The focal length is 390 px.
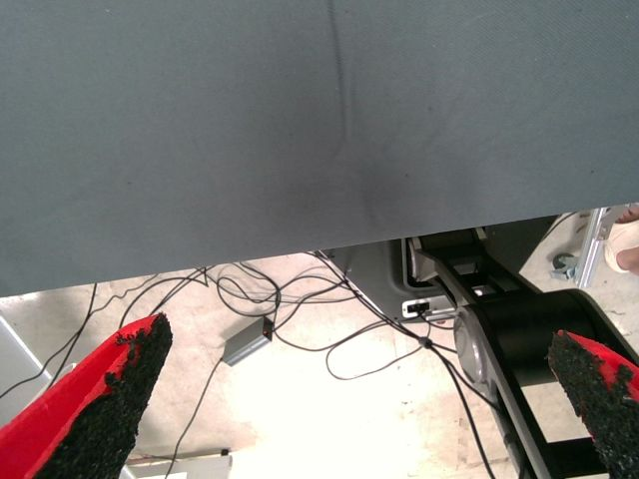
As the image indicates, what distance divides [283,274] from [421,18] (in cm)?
120.7

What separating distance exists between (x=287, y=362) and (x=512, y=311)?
1217mm

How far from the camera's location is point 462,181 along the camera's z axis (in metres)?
0.23

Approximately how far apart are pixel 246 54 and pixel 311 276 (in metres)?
1.20

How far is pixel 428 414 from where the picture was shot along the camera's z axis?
6.074 ft

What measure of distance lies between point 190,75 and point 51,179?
0.10 meters

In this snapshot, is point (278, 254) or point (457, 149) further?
point (278, 254)

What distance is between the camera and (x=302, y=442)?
75.51 inches

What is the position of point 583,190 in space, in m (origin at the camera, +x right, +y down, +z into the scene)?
(0.161, -0.033, 0.240)

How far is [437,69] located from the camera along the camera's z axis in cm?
19.7

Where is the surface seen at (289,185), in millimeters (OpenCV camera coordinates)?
(-22, -34, 227)

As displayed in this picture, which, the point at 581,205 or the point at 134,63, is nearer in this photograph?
the point at 134,63

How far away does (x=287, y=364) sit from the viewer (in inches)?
63.32

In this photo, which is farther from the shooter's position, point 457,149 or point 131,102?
point 457,149

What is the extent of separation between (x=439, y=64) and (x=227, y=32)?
10.6cm

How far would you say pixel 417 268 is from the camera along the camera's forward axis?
0.89m

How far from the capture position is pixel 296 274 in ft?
4.46

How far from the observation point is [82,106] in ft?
0.64

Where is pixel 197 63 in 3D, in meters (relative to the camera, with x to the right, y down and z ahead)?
(-0.063, -0.088, 0.189)

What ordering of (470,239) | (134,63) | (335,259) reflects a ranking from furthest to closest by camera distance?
(335,259) > (470,239) > (134,63)

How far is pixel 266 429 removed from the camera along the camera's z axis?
6.052 feet

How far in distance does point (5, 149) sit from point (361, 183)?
195 millimetres

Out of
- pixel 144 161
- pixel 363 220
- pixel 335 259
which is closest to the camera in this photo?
pixel 144 161
